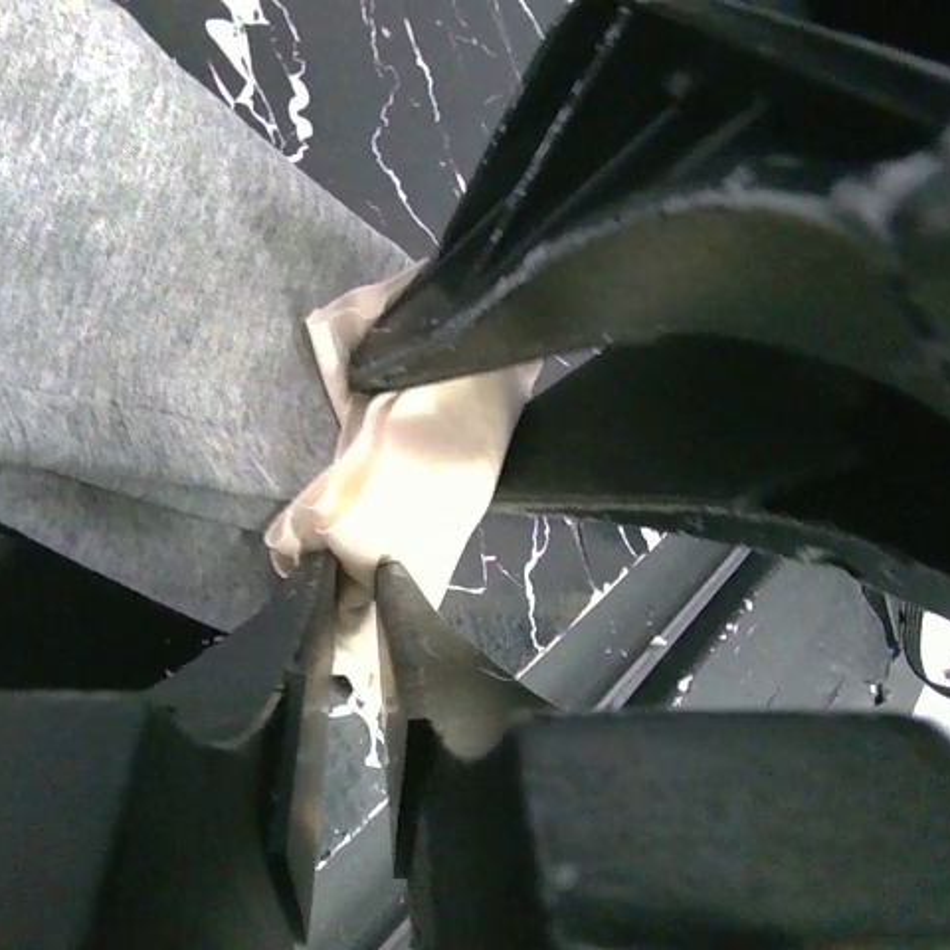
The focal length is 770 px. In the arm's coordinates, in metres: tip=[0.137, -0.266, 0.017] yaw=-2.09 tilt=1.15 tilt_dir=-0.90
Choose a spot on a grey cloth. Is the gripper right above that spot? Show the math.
Grey cloth: pixel (28, 276)
Where the gripper would land: (353, 582)
Error right in the image ≈ -0.065 m
Error up in the image ≈ 0.043 m
Image right, in the arm's axes = (cos(yaw), sin(yaw)) = (cos(-2.09), sin(-2.09)) = (-0.496, -0.868)
Image up, in the arm's axes = (-sin(yaw), cos(yaw)) = (0.868, -0.496)
Move = error right × image right + error up × image up = -0.065 × (-0.496, -0.868) + 0.043 × (0.868, -0.496) = (0.070, 0.035) m
New position = tip + move = (0.137, -0.266) + (0.070, 0.035) = (0.207, -0.231) m
Length of the move = √(0.070² + 0.035²) = 0.078 m
Lined up (within 0.02 m)? 0.078 ≥ 0.02, so no
